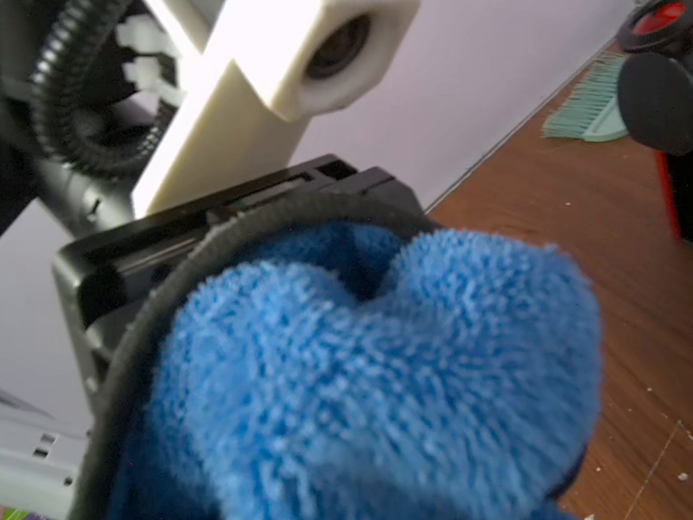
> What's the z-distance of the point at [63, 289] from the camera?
4.5 in
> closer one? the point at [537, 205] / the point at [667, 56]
The point at [667, 56]
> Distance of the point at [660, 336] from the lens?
13.6 in
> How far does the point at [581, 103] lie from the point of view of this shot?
21.9 in
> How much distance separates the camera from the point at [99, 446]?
2.6 in
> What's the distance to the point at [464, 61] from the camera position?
24.8 in
